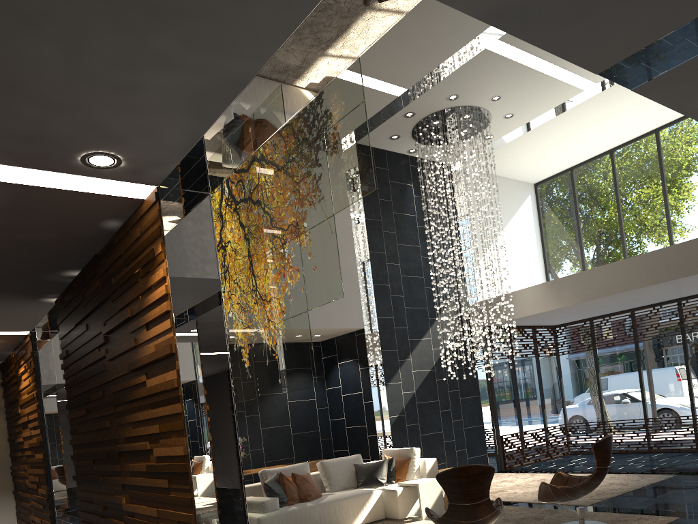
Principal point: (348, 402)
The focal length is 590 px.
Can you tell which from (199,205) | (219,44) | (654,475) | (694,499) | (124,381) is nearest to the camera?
(219,44)

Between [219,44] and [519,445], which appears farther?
[519,445]

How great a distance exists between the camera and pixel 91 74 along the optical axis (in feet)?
7.19

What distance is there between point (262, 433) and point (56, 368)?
366 cm

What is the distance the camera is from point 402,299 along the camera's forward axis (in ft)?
33.5

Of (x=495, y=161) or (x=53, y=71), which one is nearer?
(x=53, y=71)

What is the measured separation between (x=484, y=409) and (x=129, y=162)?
9190mm

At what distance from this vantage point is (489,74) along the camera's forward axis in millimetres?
8256

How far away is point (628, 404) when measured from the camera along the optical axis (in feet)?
38.0

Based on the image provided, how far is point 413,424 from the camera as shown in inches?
398

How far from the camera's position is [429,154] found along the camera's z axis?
31.9 feet

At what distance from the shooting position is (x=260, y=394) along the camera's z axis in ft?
16.6

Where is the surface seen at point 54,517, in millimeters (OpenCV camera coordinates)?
(-3348, 1299, 6691)

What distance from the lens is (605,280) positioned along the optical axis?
368 inches

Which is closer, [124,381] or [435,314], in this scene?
[124,381]

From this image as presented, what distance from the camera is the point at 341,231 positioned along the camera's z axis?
9.52 metres

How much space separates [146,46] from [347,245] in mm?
7646

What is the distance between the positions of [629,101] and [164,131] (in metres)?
9.50

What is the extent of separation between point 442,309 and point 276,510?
5.58 m

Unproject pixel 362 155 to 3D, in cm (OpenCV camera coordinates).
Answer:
(8, -157, 372)

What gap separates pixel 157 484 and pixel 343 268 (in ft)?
21.5

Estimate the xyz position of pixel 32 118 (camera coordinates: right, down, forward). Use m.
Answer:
(-1.31, -1.18, 2.44)

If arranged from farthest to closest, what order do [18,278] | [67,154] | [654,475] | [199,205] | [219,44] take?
[654,475]
[18,278]
[199,205]
[67,154]
[219,44]
